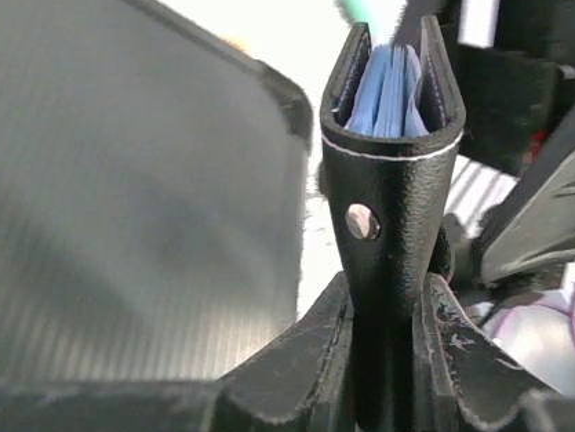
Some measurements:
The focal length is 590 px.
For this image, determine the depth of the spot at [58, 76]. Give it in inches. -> Its depth is about 11.1 inches.
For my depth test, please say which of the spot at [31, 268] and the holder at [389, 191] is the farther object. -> Farther: the spot at [31, 268]
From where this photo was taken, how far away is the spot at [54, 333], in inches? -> Around 9.5 inches.
